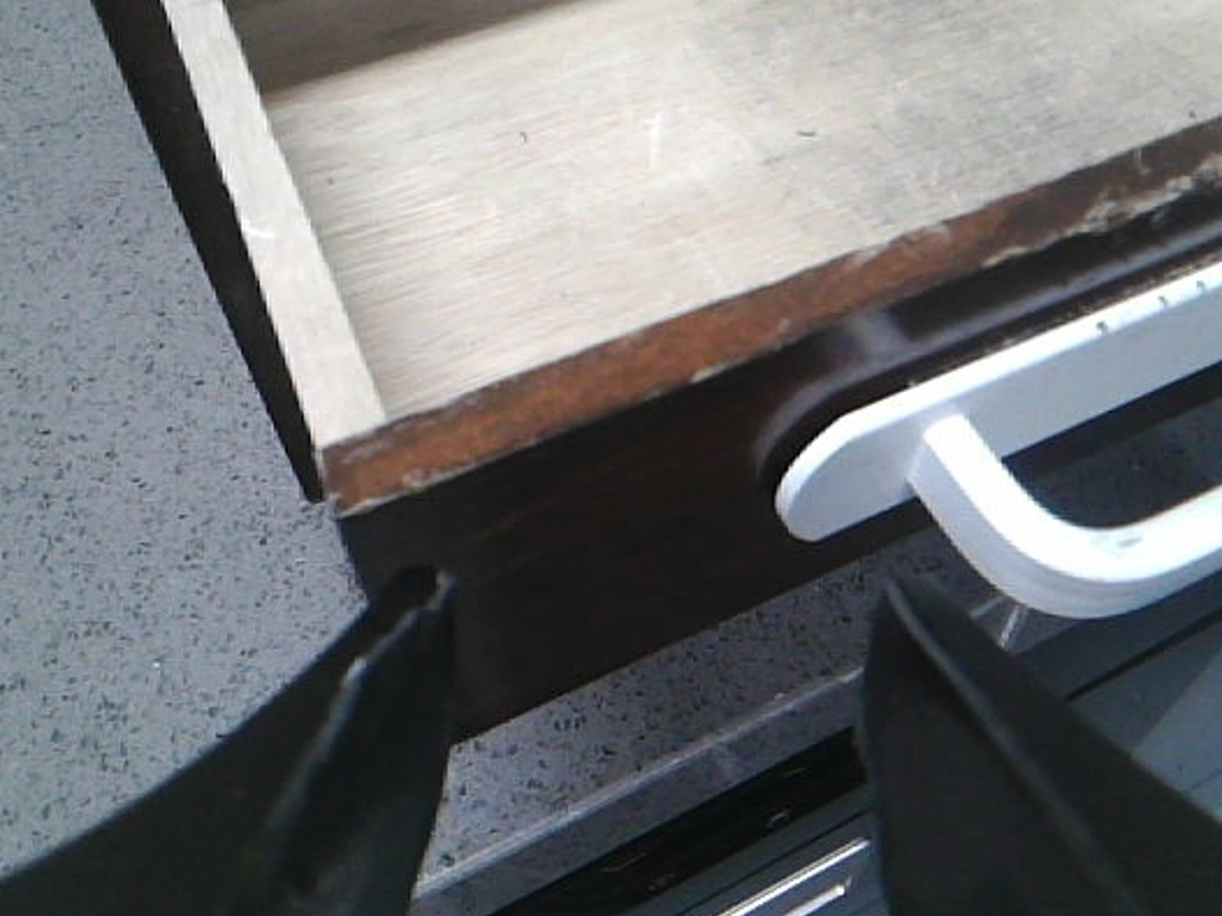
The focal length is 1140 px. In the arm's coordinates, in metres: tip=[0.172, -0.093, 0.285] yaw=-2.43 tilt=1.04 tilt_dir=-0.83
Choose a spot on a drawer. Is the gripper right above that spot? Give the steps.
Drawer: pixel (599, 147)
Spot straight below the gripper: (664, 848)
Gap right in the picture: about -0.016 m
Gap up in the picture: about 0.151 m
Picture right, in the arm's axes = (cos(yaw), sin(yaw)) = (cos(-2.43), sin(-2.43)) = (-0.757, -0.653)
Picture up, in the arm's axes = (-sin(yaw), cos(yaw)) = (0.653, -0.757)
Move = gap right * picture right + gap up * picture up = -0.016 * (-0.757, -0.653) + 0.151 * (0.653, -0.757) = (0.111, -0.104) m
Target = tip + move = (0.172, -0.093) + (0.111, -0.104) = (0.283, -0.197) m
Length of the move = sqrt(0.111^2 + (-0.104)^2) = 0.152 m
Lined up (within 0.02 m)? 0.152 >= 0.02, so no
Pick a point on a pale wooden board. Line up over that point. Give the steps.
Pale wooden board: pixel (321, 349)
Spot straight below the gripper: (664, 848)
Gap right in the picture: about -0.046 m
Gap up in the picture: about 0.046 m
Picture right, in the arm's axes = (cos(yaw), sin(yaw)) = (cos(-2.43), sin(-2.43)) = (-0.757, -0.653)
Picture up, in the arm's axes = (-sin(yaw), cos(yaw)) = (0.653, -0.757)
Move = gap right * picture right + gap up * picture up = -0.046 * (-0.757, -0.653) + 0.046 * (0.653, -0.757) = (0.065, -0.005) m
Target = tip + move = (0.172, -0.093) + (0.065, -0.005) = (0.237, -0.098) m
Length of the move = sqrt(0.065^2 + (-0.005)^2) = 0.065 m
Lined up already (within 0.02 m)? 0.065 >= 0.02, so no
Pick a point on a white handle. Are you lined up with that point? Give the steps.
White handle: pixel (1063, 569)
Spot straight below the gripper: (664, 848)
Gap right in the picture: about 0.051 m
Gap up in the picture: about 0.021 m
Picture right, in the arm's axes = (cos(yaw), sin(yaw)) = (cos(-2.43), sin(-2.43)) = (-0.757, -0.653)
Picture up, in the arm's axes = (-sin(yaw), cos(yaw)) = (0.653, -0.757)
Move = gap right * picture right + gap up * picture up = 0.051 * (-0.757, -0.653) + 0.021 * (0.653, -0.757) = (-0.025, -0.049) m
Target = tip + move = (0.172, -0.093) + (-0.025, -0.049) = (0.147, -0.142) m
Length of the move = sqrt((-0.025)^2 + (-0.049)^2) = 0.055 m
Lined up (within 0.02 m)? 0.055 >= 0.02, so no
